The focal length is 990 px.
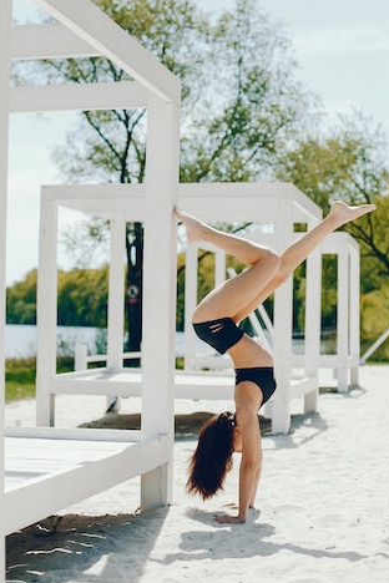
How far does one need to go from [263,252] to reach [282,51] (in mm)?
22503

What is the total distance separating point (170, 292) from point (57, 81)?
21.3m

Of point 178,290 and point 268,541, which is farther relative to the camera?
point 178,290

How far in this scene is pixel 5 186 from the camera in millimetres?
3820

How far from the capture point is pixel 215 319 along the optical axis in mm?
5813

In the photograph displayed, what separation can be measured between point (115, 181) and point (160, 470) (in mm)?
20538

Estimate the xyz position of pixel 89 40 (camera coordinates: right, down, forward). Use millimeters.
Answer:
(-514, -1225, 4785)

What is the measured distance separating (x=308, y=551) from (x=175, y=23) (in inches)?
896

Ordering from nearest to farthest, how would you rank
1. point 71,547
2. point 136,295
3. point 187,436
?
point 71,547 → point 187,436 → point 136,295

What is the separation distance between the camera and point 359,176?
29.7m

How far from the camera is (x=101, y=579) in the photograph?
14.6ft

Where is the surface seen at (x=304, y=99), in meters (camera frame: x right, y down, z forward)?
(3.09, -5.39, 27.51)

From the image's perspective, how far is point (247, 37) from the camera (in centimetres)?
2704

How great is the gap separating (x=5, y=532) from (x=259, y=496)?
116 inches

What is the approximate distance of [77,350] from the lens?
12674mm

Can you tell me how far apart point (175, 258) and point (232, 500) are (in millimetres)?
1670

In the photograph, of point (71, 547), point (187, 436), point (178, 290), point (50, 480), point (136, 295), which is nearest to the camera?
point (50, 480)

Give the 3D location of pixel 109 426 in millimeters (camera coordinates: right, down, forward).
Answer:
(-1004, 1590, 11683)

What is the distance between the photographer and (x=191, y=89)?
26466 millimetres

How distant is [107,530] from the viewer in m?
5.49

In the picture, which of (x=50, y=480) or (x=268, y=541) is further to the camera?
(x=268, y=541)

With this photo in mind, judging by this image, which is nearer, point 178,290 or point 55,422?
point 55,422

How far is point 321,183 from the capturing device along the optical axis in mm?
28908
